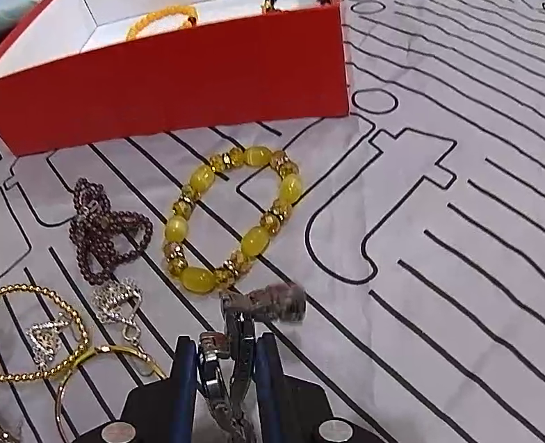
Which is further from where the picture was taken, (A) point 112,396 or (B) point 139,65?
(B) point 139,65

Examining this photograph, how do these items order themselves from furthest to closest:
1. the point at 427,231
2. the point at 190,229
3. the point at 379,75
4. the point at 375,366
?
the point at 379,75 > the point at 190,229 > the point at 427,231 > the point at 375,366

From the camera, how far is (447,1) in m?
0.289

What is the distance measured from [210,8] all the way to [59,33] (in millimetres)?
133

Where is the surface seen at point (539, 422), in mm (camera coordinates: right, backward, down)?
(102, -125, 72)

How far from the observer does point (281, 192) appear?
202 mm

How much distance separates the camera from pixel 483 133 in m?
0.206

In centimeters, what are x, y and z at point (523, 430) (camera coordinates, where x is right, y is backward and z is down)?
(9.5, -12.5, 7.4)

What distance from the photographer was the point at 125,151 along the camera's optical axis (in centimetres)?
24.3

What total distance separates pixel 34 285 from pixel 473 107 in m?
0.257

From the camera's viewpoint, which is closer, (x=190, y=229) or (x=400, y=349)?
(x=400, y=349)

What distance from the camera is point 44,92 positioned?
21.9 cm

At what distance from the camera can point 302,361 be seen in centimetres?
15.9

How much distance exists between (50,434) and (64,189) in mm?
143

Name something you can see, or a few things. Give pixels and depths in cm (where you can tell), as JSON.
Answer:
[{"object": "metal watch", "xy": [236, 368], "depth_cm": 12.1}, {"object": "red box", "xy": [175, 83], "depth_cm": 21.5}, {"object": "gold bead chain", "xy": [23, 336]}, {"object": "yellow bead bracelet", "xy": [236, 218]}]

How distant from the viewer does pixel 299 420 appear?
0.254 feet

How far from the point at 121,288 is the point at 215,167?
0.076m

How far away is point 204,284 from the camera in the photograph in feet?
0.594
